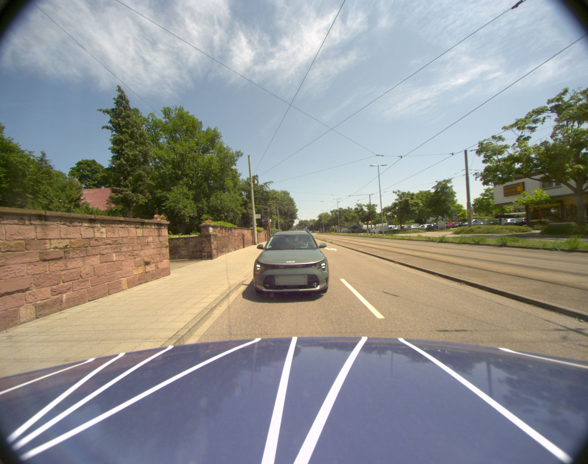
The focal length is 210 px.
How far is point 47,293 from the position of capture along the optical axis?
152 inches

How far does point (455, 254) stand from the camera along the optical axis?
10684 millimetres

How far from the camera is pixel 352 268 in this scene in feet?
29.1

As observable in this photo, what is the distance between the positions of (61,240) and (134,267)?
6.50 ft

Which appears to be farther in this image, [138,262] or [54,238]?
[138,262]

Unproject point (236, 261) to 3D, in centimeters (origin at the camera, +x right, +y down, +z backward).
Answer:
(-334, 157, -1176)

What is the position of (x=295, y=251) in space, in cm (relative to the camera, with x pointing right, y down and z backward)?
(2, 54, -661)

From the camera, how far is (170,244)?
12266 mm

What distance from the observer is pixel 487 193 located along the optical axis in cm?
4894

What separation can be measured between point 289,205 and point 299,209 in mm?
4041

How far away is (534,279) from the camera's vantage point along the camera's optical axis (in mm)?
5564

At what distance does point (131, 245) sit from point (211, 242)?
20.0 feet

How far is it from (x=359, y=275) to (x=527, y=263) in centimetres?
628

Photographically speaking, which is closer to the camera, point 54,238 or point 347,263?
point 54,238

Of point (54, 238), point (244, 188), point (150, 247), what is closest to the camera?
point (54, 238)

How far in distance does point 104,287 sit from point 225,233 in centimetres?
999

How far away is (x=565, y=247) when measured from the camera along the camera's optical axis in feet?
28.1

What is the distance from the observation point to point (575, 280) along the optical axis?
17.3 ft

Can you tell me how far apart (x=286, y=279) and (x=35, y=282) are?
451 centimetres

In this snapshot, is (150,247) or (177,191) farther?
(177,191)

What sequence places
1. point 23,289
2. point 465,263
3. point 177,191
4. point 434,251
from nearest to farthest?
point 23,289 < point 465,263 < point 434,251 < point 177,191

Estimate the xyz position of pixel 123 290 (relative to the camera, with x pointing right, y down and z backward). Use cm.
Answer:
(-459, 150, -554)

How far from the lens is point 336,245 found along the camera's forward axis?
21929 mm
